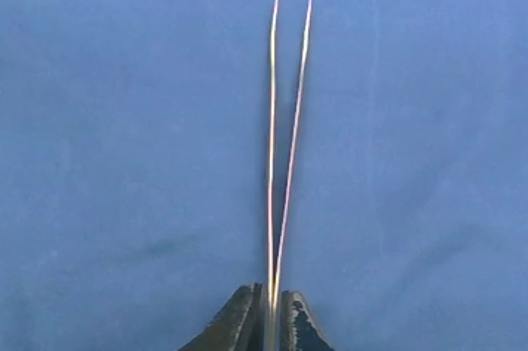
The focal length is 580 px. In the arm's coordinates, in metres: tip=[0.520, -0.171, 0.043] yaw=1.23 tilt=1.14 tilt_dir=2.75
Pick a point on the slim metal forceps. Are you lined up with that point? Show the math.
Slim metal forceps: pixel (272, 146)
Where the gripper would land, going straight down: (267, 315)
Gap right in the picture ≈ 0.001 m
Gap up in the picture ≈ 0.051 m
Picture right, in the arm's axes = (cos(yaw), sin(yaw)) = (cos(1.23), sin(1.23)) = (0.334, 0.942)
Picture up, in the arm's axes = (-sin(yaw), cos(yaw)) = (-0.942, 0.334)
Move = gap right × picture right + gap up × picture up = 0.001 × (0.334, 0.942) + 0.051 × (-0.942, 0.334) = (-0.048, 0.018) m
Goal = tip + move = (0.520, -0.171) + (-0.048, 0.018) = (0.472, -0.153) m
Distance to move = √((-0.048)² + 0.018²) = 0.051 m
Lined up (within 0.02 m)? 0.051 ≥ 0.02, so no
